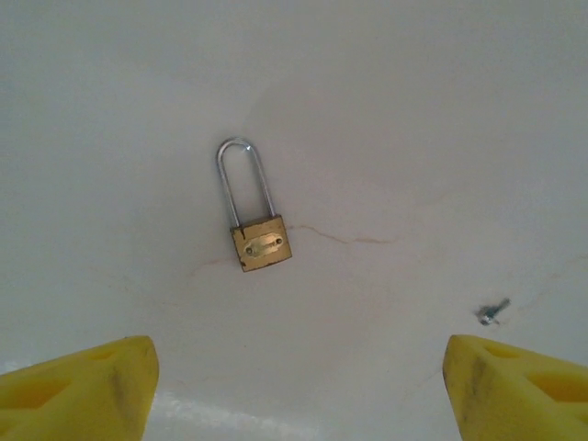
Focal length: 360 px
The brass padlock located at x=261, y=241 appears at a camera distance of 20.1cm.
Looking at the spot at x=489, y=41 and the spot at x=91, y=169, what sits nearer the lens is the spot at x=91, y=169.
Relative to the camera, the spot at x=224, y=243 sits at a depth of 20.7cm.
The spot at x=411, y=173 lies at roughly 23.5cm from the camera.
Along the camera's viewing axis, the spot at x=249, y=326 is 21.8cm out.
Measured point to point, the brass padlock located at x=261, y=241 and the spot at x=249, y=326 are 5.6cm apart.
From where the picture was taken, the spot at x=563, y=189 is about 27.5cm away.
Looking through the camera, the spot at x=364, y=284 is about 23.7cm away.
